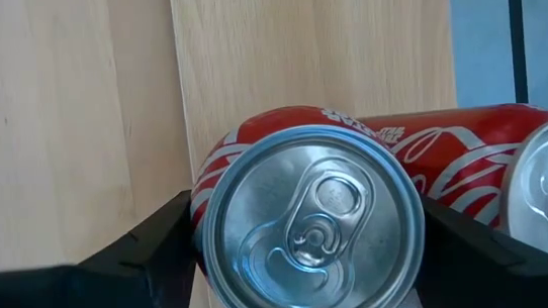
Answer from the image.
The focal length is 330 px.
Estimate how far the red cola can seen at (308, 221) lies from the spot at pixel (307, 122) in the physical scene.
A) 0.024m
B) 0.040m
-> A
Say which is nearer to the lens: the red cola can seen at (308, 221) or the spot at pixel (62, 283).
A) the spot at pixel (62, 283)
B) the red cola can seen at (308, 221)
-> A
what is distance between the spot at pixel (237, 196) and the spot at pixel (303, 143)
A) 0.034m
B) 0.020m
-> B
